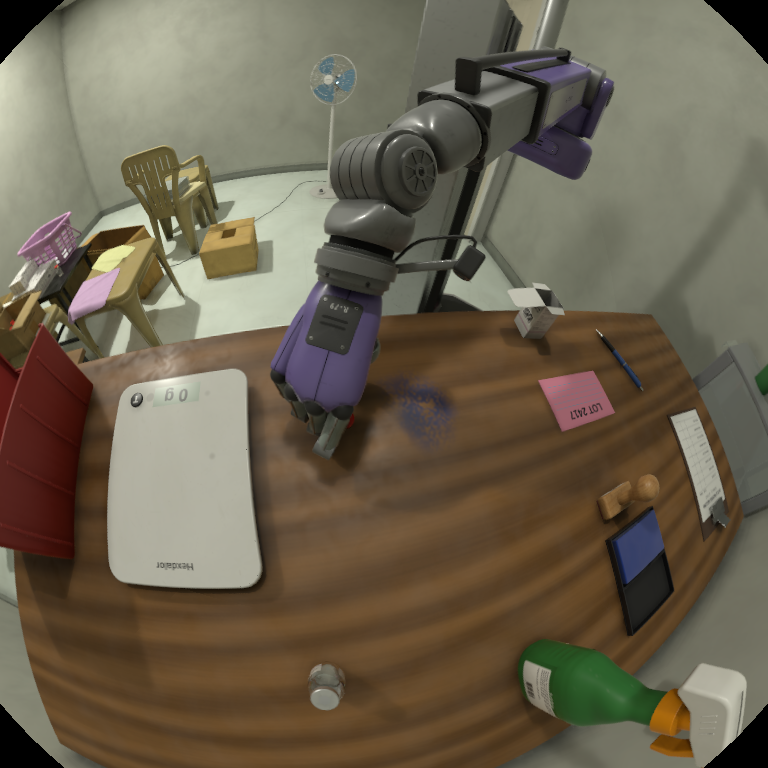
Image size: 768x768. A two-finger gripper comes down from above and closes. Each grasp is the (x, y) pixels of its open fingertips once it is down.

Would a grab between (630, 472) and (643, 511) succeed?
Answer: Yes

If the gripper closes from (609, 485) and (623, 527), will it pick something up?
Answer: No

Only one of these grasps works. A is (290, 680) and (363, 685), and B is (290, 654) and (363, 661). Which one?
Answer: A

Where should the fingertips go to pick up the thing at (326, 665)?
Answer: [[295, 676], [358, 685]]

